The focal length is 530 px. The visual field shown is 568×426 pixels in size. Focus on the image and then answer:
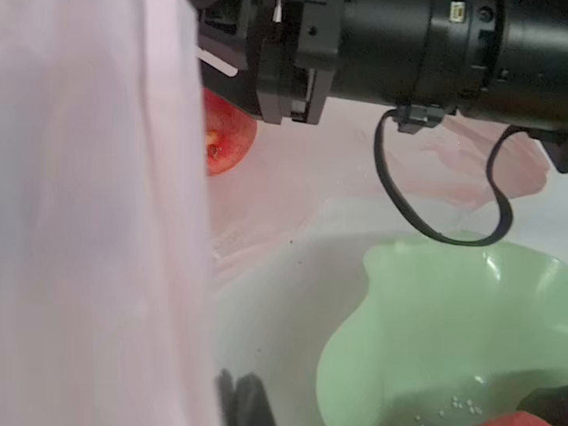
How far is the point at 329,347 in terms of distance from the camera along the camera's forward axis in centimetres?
22.4

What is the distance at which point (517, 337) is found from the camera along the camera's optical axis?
1.046 feet

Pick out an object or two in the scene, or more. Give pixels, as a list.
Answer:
- red apple (229, 141)

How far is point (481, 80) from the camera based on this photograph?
0.191 m

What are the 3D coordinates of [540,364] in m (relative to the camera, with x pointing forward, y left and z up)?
(0.322, -0.137, -0.073)

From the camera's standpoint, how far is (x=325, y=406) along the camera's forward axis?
213 millimetres

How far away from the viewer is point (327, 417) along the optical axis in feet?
0.691

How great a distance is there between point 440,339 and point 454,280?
3.1 cm

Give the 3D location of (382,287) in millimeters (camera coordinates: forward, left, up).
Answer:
(257, -43, -29)

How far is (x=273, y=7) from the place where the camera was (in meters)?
0.167

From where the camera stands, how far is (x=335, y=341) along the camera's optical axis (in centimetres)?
22.6

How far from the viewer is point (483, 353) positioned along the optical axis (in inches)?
12.55
